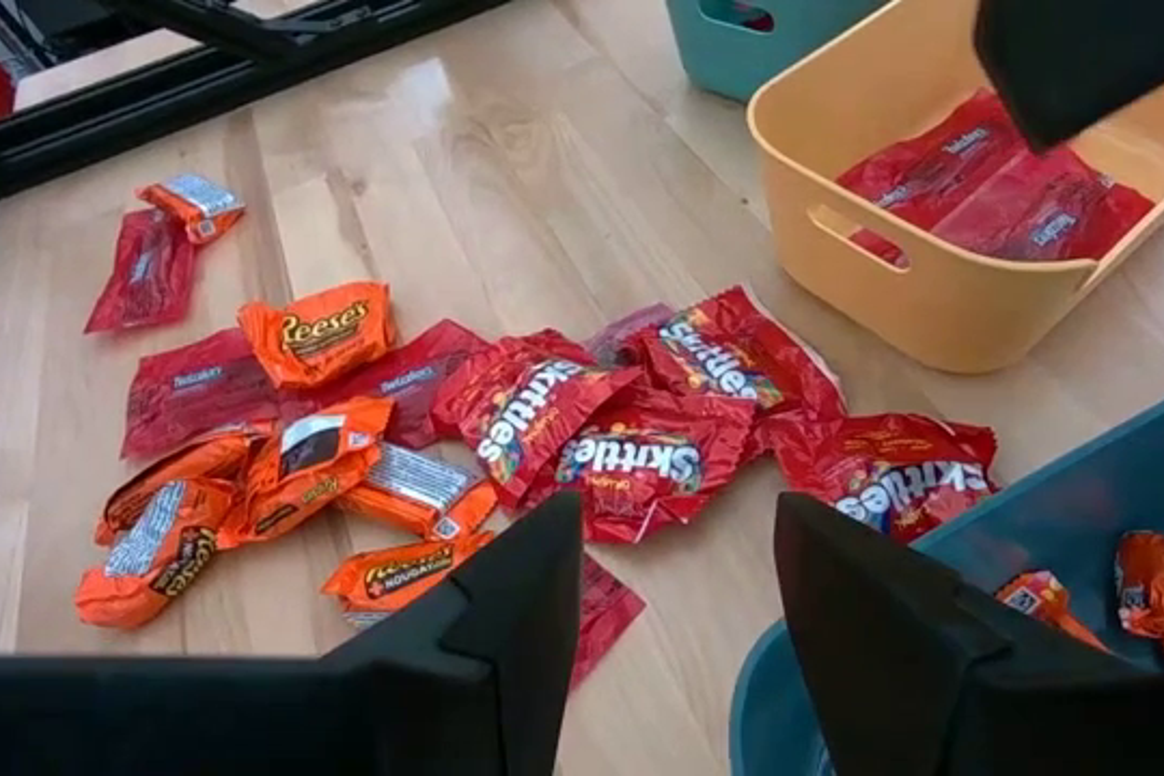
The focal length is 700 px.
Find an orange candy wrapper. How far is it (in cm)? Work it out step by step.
Position in the image: (315, 337)
Edges: (255, 350), (390, 323)
Apparent span = sqrt((390 - 255)^2 + (350 - 323)^2) = 138 px
Actual span: about 6.1 cm
Depth = focal length * actual span / apparent span = 700 * 6.1 / 138 = 30.9 cm
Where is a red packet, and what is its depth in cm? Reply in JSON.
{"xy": [147, 294], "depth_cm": 39.7}
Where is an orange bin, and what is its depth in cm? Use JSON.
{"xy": [962, 309], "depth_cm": 24.4}
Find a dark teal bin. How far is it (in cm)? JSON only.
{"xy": [736, 52], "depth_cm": 37.9}
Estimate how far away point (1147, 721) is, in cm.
4.2
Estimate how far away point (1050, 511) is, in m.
0.19
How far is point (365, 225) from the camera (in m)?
0.41
